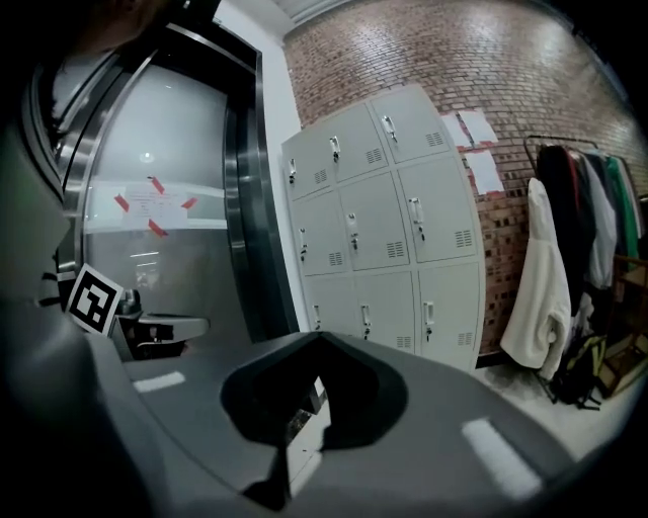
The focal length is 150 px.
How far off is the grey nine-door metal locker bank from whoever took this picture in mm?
I'd say 623 mm.
